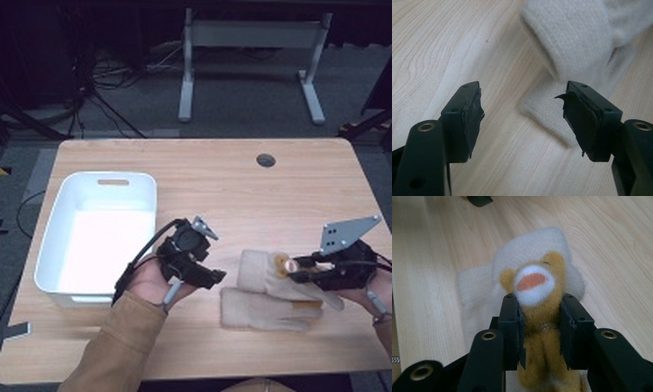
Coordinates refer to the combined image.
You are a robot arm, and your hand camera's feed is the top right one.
<question>Looking at this photo, what's the depth of the spot at pixel (x=508, y=24) (millimeters)?</question>
<answer>226 mm.</answer>
<question>Guess how far the held mitten located at (x=583, y=36) is from the lens. Answer in millimeters.</question>
<answer>133 mm.</answer>
<question>Which of the mitten cuff located at (x=545, y=110) and the spot at pixel (x=423, y=140) is at the greater distance from the camera?</question>
<answer>The mitten cuff located at (x=545, y=110).</answer>
<question>Quick one: depth of the spot at pixel (x=433, y=116) (millimeters)?</question>
<answer>176 mm.</answer>
<question>Give me the depth of the spot at pixel (x=593, y=106). Answer in millimeters.</question>
<answer>86 mm.</answer>
<question>How far into the scene is the spot at pixel (x=600, y=114), counting from the camera (millimeters)?</question>
<answer>81 mm.</answer>
